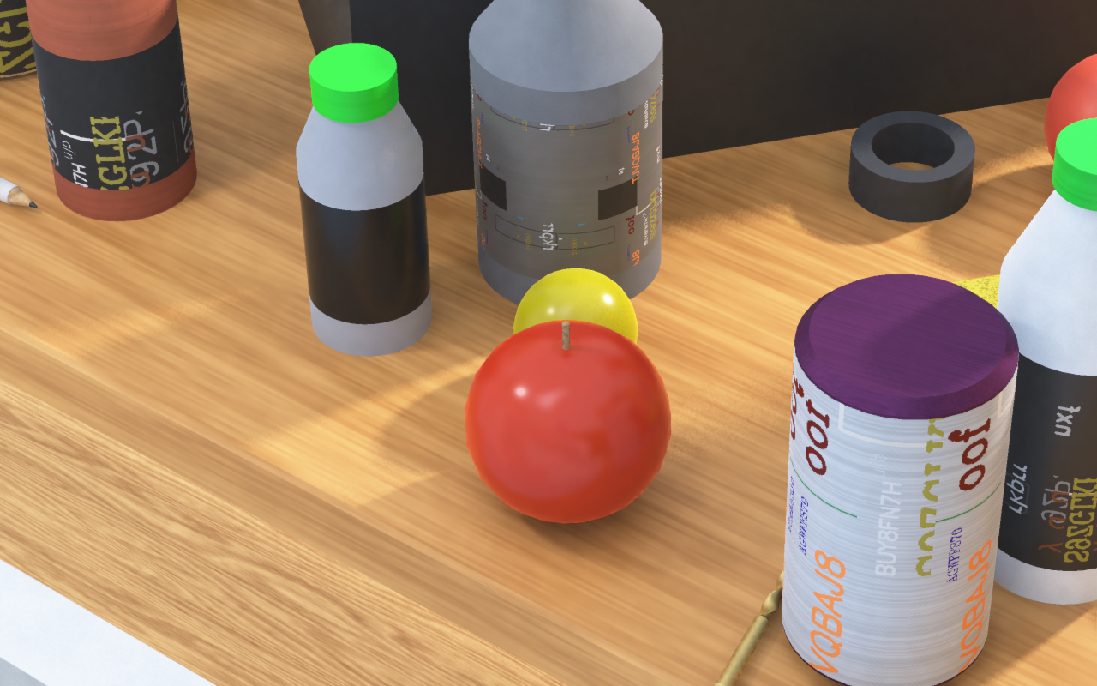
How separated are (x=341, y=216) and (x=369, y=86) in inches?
1.98

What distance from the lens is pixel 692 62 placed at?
3.534ft

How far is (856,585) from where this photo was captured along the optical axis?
84.5 cm

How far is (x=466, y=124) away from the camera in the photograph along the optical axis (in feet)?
3.510

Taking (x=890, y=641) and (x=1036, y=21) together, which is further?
(x=1036, y=21)

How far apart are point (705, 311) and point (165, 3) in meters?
0.231

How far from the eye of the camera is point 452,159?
1079 millimetres

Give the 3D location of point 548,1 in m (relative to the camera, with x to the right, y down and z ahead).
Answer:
(0.000, -0.118, 0.965)

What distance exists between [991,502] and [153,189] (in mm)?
385

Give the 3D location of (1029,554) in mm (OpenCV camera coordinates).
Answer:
(155, 68, 896)

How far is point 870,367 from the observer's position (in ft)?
2.657

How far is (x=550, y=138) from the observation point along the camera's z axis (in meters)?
0.978

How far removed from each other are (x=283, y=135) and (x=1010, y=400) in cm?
39.9

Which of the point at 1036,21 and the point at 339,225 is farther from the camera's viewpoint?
the point at 1036,21

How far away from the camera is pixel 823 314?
0.829 m

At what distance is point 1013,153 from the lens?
1.101m

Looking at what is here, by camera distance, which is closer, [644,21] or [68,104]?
[644,21]
